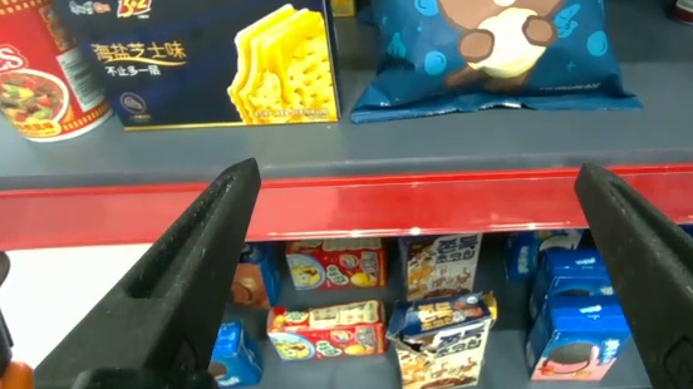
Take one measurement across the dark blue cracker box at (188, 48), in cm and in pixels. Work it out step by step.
Real span ≈ 16.4 cm
Opposite edges: (79, 48), (333, 48)
Span in the image = 333 − 79 = 254 px
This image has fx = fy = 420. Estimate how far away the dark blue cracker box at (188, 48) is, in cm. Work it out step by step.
Distance from the camera = focal length × real span ÷ span in the image = 420 × 16.4 ÷ 254 = 27.1 cm
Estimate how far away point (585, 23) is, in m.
0.273
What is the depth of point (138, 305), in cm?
7.5
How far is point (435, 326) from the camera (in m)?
0.467
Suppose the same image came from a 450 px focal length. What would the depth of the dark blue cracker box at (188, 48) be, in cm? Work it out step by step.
Distance from the camera = focal length × real span ÷ span in the image = 450 × 16.4 ÷ 254 = 29.1 cm
